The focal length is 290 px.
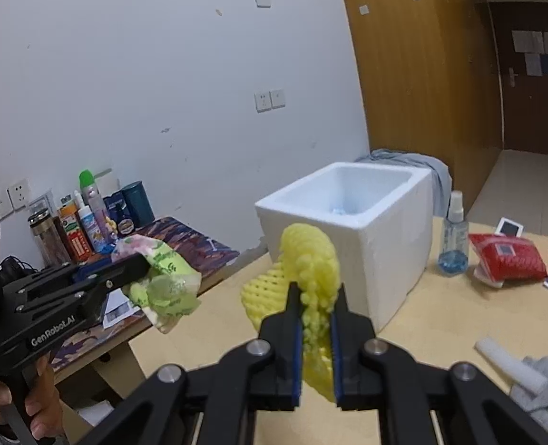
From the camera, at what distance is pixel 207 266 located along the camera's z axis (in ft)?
1.951

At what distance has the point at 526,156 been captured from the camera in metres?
2.531

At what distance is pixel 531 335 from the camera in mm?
226

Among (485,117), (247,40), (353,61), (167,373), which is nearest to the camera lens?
(167,373)

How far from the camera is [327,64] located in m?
1.458

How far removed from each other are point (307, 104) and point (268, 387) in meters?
1.517

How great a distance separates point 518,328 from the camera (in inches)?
9.65

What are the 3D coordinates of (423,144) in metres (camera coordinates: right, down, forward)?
(0.881, -0.469, 1.535)

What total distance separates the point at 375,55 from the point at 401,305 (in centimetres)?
165.6

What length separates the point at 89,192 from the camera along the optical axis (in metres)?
0.820

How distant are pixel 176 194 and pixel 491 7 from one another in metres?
4.118

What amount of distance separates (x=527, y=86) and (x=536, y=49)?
0.547m

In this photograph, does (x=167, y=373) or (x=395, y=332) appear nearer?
(x=167, y=373)

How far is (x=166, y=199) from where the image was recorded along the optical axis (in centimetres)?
107.5

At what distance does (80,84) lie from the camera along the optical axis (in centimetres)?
76.7

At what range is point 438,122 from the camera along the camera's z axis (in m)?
1.388

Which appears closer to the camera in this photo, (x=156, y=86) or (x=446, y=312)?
(x=446, y=312)

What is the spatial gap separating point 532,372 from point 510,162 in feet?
11.401

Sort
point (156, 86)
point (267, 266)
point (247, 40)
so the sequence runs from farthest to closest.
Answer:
point (247, 40) > point (156, 86) > point (267, 266)

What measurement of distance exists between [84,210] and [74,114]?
1.102 feet

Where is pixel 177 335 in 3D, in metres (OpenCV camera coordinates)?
(-0.157, 0.177, 0.420)

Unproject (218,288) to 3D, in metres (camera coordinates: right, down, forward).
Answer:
(-0.104, 0.119, 0.517)
